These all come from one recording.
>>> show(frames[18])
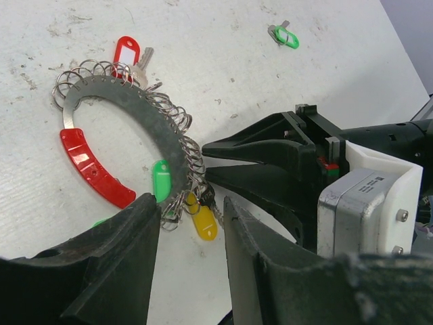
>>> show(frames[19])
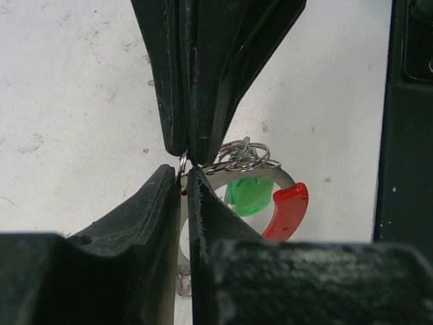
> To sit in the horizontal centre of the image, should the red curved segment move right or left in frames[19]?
left
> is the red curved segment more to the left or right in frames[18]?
left
